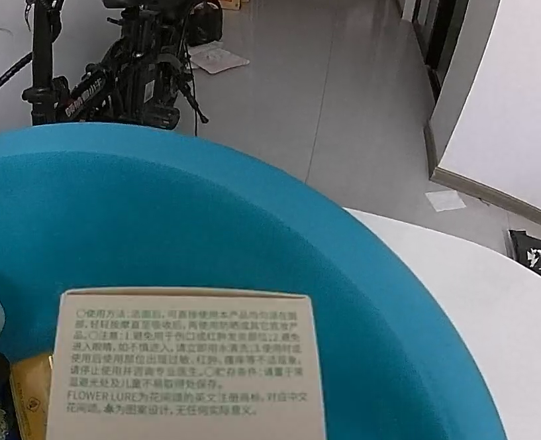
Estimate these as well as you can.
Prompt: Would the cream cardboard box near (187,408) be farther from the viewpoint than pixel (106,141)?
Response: no

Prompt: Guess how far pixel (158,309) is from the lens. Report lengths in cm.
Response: 8.5 cm

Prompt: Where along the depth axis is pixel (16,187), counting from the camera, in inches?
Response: 5.9 in

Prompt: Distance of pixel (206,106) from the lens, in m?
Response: 1.593 m

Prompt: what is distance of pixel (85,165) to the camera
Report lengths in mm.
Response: 148 mm

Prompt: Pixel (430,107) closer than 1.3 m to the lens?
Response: no

